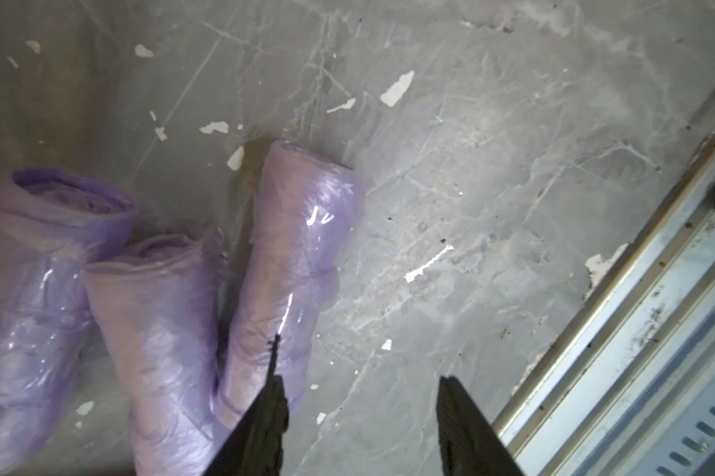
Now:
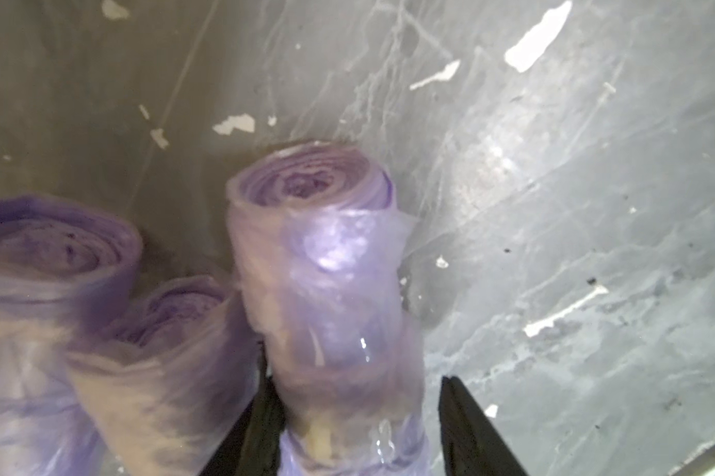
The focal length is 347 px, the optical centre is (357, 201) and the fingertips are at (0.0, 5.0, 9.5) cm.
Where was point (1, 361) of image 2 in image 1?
[36, 272]
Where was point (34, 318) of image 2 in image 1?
[70, 238]
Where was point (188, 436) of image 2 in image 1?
[171, 326]
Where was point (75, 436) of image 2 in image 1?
[63, 359]
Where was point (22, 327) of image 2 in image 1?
[60, 245]
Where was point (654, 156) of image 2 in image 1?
[468, 160]
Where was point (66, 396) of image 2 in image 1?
[69, 315]
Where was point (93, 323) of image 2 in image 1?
[103, 255]
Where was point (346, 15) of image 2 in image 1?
[289, 67]
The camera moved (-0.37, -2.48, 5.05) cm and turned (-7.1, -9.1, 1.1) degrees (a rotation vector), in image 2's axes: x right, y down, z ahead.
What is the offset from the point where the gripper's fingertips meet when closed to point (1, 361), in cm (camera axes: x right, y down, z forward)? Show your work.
Match in image 1: (36, 272)
Lens distortion: small
Without the rotation = (36, 272) rotated by (7.1, 9.1, -1.1) degrees = (131, 227)
Parallax in y = 227 - 361 = -134 px
Pixels from centre = 227 - 201 = 26 px
Depth = (focal length · move down - pixels from centre · move ahead) / parallax = (347 · (-2.48) - 26 · 5.05) / (-134) = (-860.56 - 131.3) / (-134) = -991.86 / (-134) = 7.4 cm
Right of the camera ≈ -7.6 cm
Down from the camera ≈ 3.2 cm
Offset = (right, down, depth) - fingertips = (-7.6, 3.2, 7.4) - (0.0, 5.0, 9.5) = (-7.6, -1.8, -2.1) cm
Is that point where the fingertips would close? no
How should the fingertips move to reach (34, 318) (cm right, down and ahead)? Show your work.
Match in image 1: (70, 238)
Lens distortion: small
Without the rotation = (70, 238) rotated by (7.1, 9.1, -1.1) degrees = (154, 198)
Parallax in x = 154 - 34 = 120 px
Pixels from centre = 154 - 357 = -203 px
Depth = (focal length · move right - pixels from centre · move ahead) / parallax = (347 · (-0.37) - (-203) · 5.05) / 120 = (-128.39 - (-1025.15)) / 120 = 896.76 / 120 = 7.5 cm
Right of the camera = (x - centre x) · depth / focal length = (34 - 357) · 7.5 / 347 = -7.0 cm
Down from the camera = (y - centre y) · depth / focal length = (318 - 201) · 7.5 / 347 = 2.5 cm
Offset = (right, down, depth) - fingertips = (-7.0, 2.5, 7.5) - (0.0, 5.0, 9.5) = (-7.0, -2.5, -2.0) cm
Is that point where the fingertips would close? no
